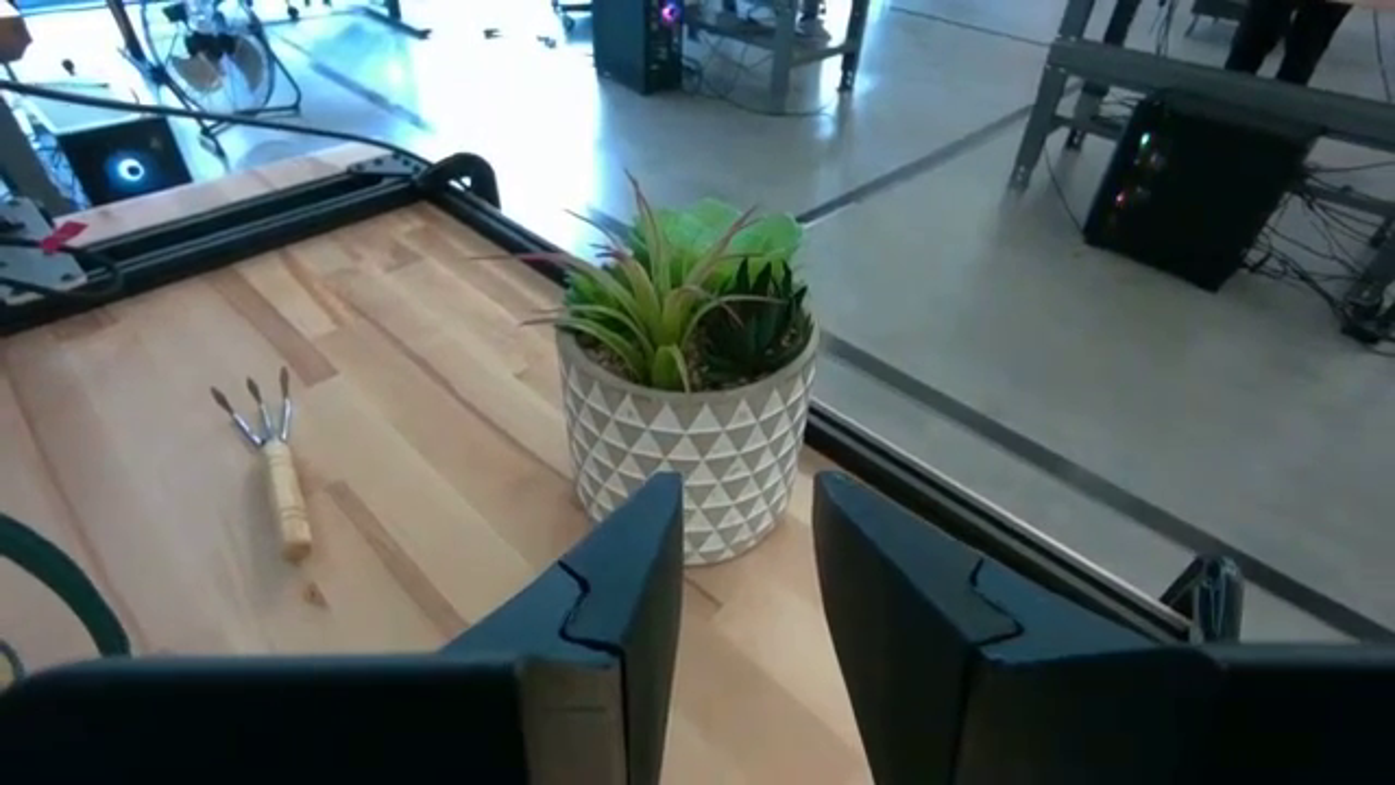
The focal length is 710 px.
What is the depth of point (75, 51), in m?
2.891
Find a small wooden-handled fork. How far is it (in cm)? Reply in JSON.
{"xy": [273, 439], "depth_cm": 43.4}
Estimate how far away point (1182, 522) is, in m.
1.570
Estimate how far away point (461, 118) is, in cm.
309.0
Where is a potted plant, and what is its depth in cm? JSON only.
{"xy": [685, 319], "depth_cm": 30.3}
